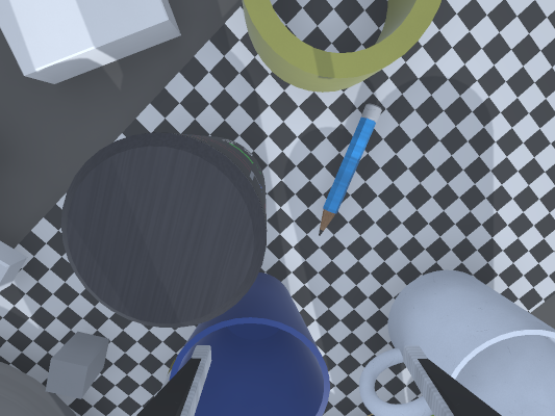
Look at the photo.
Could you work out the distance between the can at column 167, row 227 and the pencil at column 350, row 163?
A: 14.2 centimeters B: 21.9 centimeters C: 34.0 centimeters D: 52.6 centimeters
A: 14.2 centimeters
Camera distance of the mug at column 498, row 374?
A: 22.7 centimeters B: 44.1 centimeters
A: 22.7 centimeters
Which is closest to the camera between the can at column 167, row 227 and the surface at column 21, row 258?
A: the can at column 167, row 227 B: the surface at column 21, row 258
A: the can at column 167, row 227
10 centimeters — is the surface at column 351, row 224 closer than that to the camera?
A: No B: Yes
A: No
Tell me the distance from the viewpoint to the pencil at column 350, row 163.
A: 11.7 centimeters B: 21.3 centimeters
B: 21.3 centimeters
